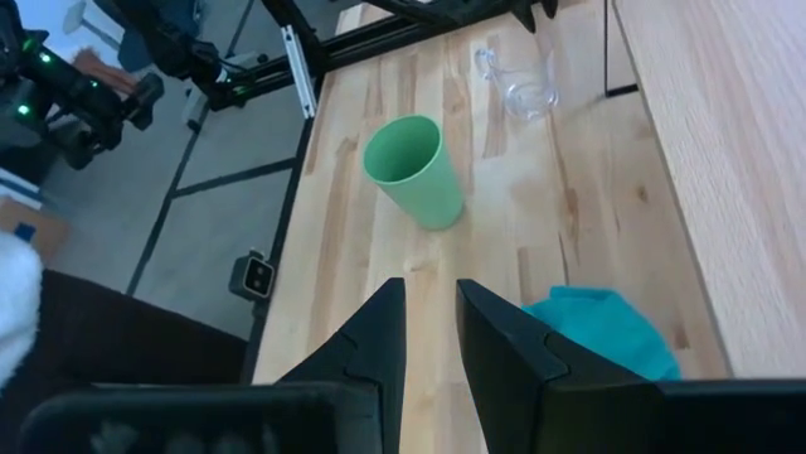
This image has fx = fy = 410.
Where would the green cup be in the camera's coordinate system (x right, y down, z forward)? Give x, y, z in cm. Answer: 0.8, -7.4, 46.2
